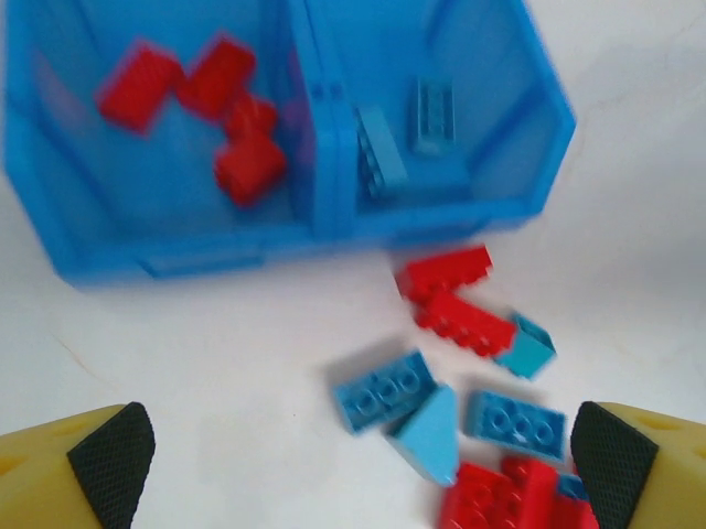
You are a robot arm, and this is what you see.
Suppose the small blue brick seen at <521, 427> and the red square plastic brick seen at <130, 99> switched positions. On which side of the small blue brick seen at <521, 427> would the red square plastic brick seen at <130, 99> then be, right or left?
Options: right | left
right
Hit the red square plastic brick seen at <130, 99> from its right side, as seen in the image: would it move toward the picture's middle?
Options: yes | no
no
